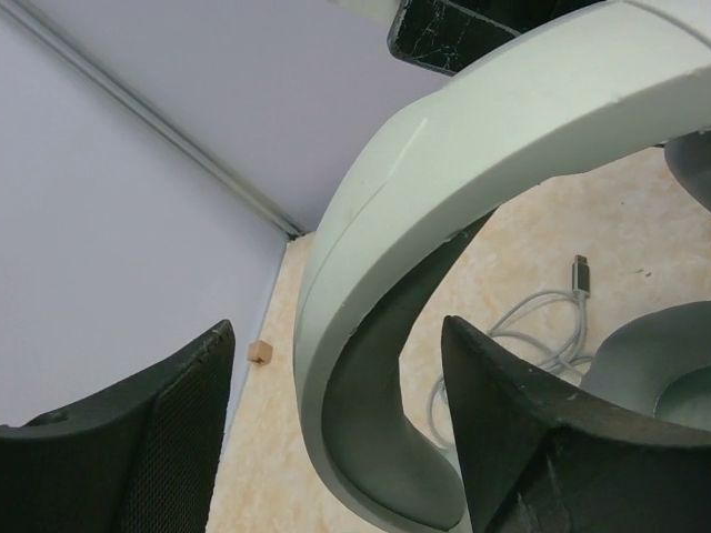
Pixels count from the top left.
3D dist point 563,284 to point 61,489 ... 0.54 metres.
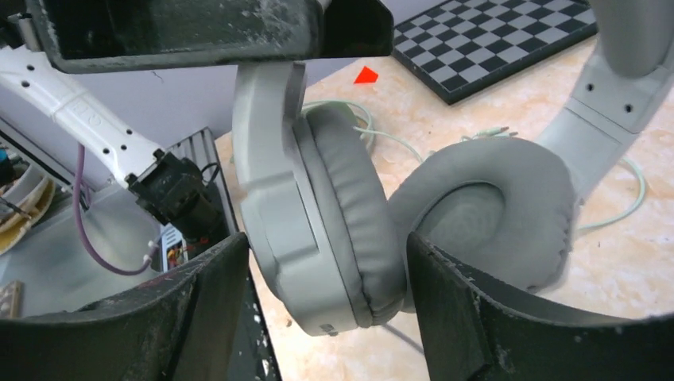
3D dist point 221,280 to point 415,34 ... 0.72 metres.
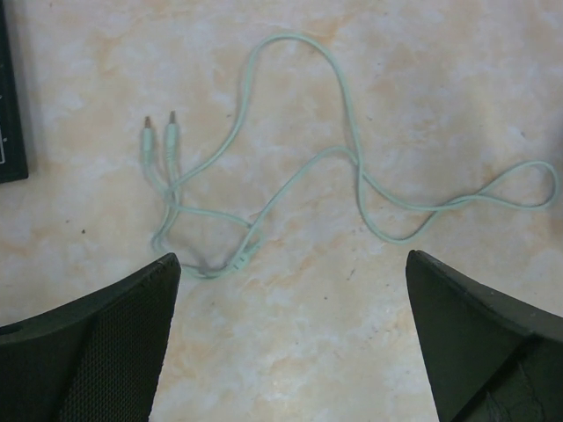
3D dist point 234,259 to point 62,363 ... 0.25 metres.
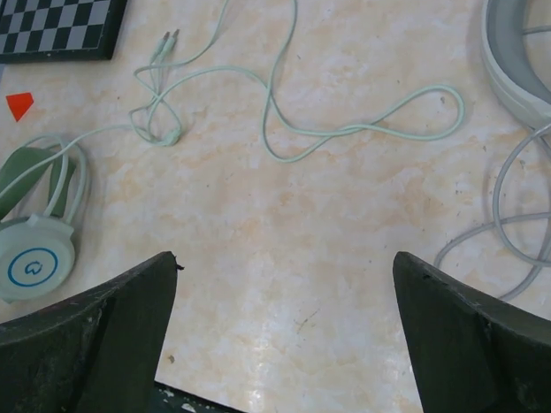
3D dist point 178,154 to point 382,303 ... 0.29 metres.
